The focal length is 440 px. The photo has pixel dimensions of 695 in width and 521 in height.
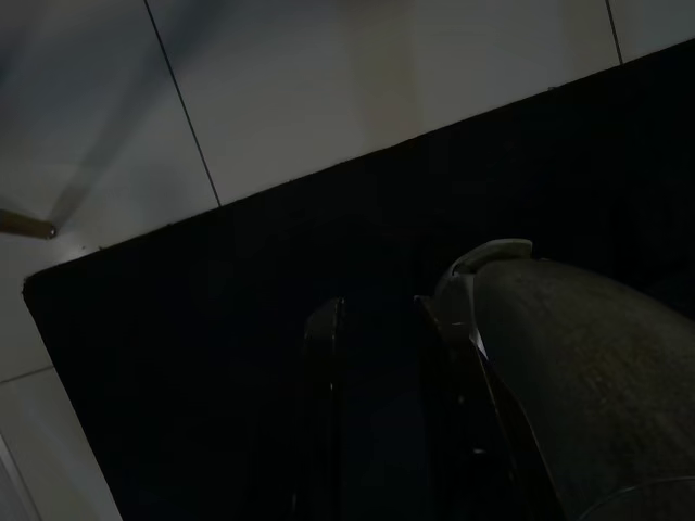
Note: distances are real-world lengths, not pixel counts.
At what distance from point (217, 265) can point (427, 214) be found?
0.255m

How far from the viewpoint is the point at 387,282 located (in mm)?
505

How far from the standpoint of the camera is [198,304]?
1.706 ft

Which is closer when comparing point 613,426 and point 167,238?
point 613,426

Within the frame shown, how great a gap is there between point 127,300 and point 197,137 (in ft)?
0.707

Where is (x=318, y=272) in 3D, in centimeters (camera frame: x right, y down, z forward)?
(-3.5, 1.4, 51.0)

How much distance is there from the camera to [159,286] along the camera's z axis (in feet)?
1.713

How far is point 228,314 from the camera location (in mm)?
518

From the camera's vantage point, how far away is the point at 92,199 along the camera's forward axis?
537 millimetres

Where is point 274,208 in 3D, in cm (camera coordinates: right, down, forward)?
(-8.8, -6.2, 51.2)

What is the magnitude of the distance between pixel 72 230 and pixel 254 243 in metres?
0.239

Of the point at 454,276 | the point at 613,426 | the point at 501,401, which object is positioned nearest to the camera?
the point at 501,401

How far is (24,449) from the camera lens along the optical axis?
54.3 centimetres

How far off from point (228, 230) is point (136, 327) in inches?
6.46

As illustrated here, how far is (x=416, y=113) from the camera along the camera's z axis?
492mm

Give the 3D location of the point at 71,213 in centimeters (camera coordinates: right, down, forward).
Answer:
(-34.9, -6.0, 53.9)

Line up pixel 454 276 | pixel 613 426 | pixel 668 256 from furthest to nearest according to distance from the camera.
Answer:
pixel 668 256, pixel 454 276, pixel 613 426

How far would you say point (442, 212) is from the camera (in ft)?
1.641

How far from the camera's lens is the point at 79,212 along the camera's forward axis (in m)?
0.538

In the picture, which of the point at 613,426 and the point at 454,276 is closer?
the point at 613,426

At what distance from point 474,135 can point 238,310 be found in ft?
1.127

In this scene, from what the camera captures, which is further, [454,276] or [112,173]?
[112,173]

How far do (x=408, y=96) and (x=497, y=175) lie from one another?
0.137m
